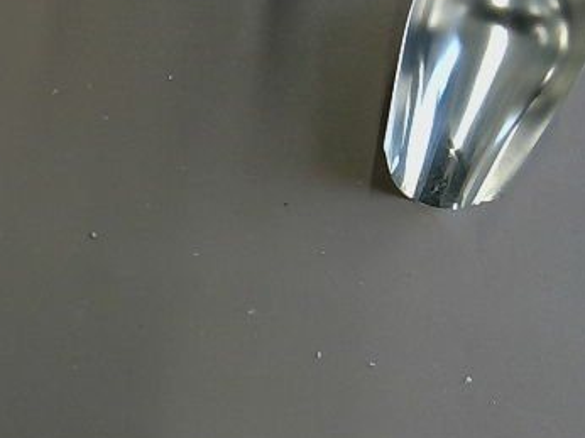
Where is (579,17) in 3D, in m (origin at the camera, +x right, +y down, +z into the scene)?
(0.151, -0.107, 0.434)

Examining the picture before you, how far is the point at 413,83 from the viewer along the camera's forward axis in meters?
0.430

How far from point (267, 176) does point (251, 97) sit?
0.047 meters

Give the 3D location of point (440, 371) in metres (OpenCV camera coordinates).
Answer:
(0.079, 0.082, 0.428)

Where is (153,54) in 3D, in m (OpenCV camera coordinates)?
(-0.080, -0.094, 0.443)

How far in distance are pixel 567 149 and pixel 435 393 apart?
15.8 centimetres

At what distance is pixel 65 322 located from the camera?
40.9cm

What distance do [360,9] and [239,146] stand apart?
10.9cm

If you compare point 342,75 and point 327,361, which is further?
point 342,75

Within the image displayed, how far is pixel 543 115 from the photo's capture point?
43.3 cm

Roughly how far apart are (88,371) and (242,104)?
6.72 inches

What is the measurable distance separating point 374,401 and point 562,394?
10.1 cm

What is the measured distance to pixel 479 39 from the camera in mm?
438

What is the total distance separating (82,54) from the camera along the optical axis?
43.8 cm

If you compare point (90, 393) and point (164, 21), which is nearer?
point (90, 393)

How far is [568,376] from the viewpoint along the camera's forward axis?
17.14 inches

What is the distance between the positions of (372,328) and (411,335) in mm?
21

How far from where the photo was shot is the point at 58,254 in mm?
416

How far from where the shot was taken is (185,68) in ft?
1.455

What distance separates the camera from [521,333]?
437 mm

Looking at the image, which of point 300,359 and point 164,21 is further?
point 164,21
